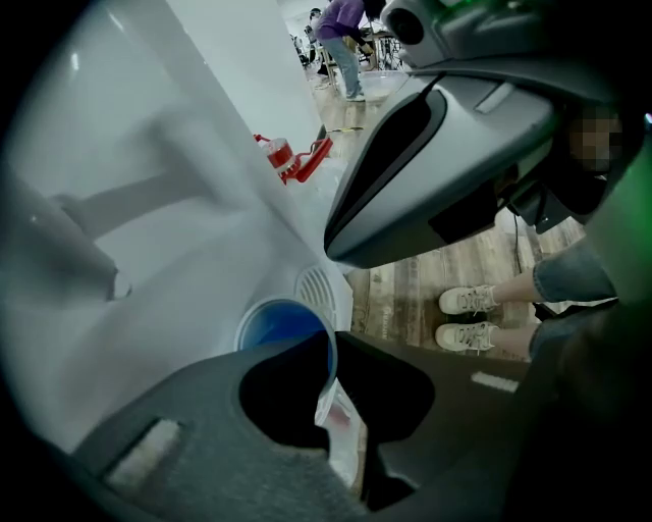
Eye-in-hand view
The distance from the camera to the spot at pixel (328, 141) is 0.215 metres.
The distance separating the spot at pixel (191, 235) and the spot at pixel (336, 351) is roughly 0.114 metres.
The distance from the camera to the spot at pixel (336, 351) comes out to 0.096 metres.
The straight-line distance between the spot at pixel (192, 329) and the spot at pixel (328, 141) is 0.286 metres.
From the lens, the spot at pixel (192, 329) is about 0.064 metres away.
Measured from the camera, the spot at pixel (238, 279) is 0.099 metres away.
The photo places the spot at pixel (258, 245) at a depth of 0.114 metres.
